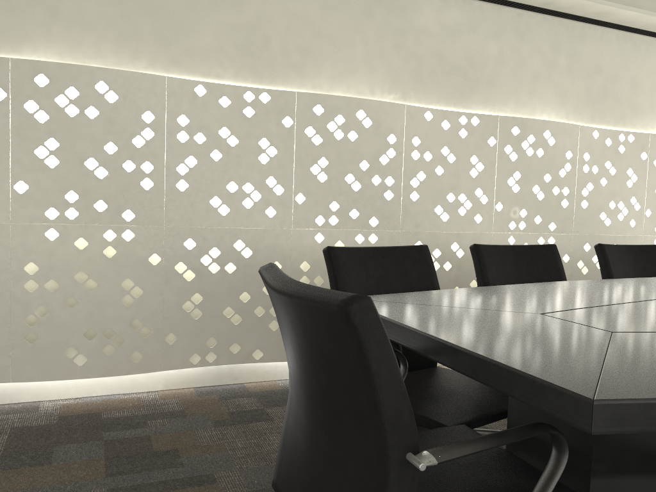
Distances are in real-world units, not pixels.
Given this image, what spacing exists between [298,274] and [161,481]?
4.02ft

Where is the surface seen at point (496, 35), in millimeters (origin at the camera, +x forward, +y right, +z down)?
(3178, 944, -1177)

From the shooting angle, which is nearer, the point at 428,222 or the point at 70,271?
the point at 70,271

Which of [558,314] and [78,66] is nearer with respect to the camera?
[558,314]

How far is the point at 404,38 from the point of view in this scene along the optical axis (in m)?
2.96

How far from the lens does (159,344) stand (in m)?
2.54

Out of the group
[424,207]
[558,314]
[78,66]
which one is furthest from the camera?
[424,207]

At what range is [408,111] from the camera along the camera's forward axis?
2933mm

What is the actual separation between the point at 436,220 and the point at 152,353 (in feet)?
5.17

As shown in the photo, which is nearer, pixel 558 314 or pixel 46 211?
pixel 558 314

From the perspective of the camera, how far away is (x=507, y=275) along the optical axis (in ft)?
6.69

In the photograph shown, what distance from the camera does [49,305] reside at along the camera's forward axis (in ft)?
7.72

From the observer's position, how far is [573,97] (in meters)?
3.42

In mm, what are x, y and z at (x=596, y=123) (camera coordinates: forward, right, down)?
(3509, 1656, -754)

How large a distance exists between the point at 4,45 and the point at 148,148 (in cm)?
67

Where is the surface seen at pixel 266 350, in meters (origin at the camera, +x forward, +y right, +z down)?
(2.74, -0.30, 0.50)

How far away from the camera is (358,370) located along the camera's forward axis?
0.75 meters

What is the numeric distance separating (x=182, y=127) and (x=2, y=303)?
3.39 ft

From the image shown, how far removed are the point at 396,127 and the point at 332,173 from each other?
1.40ft

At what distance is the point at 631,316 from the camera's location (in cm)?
121

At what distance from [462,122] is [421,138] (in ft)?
1.06

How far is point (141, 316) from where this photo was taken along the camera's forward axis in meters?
2.50

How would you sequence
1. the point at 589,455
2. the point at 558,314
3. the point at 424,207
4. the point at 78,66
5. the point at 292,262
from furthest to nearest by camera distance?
the point at 424,207
the point at 292,262
the point at 78,66
the point at 558,314
the point at 589,455
